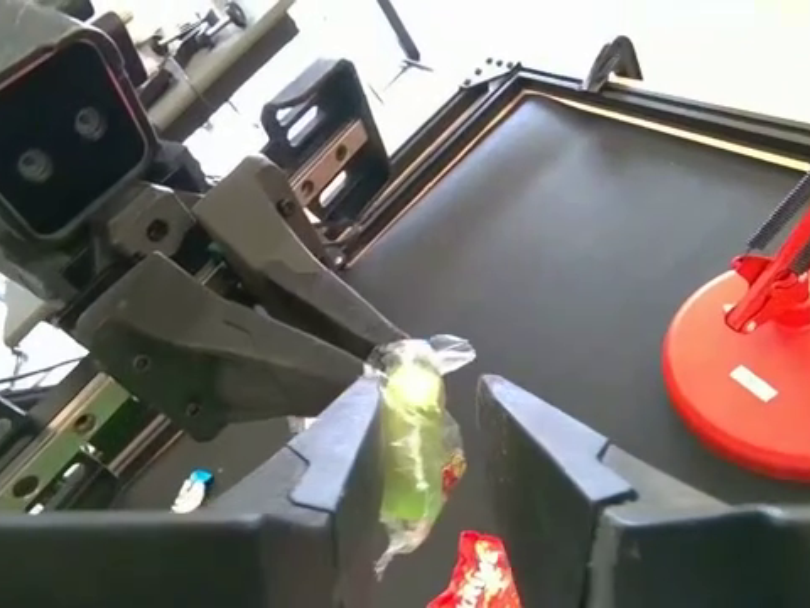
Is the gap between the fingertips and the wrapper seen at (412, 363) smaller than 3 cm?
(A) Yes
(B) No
(A)

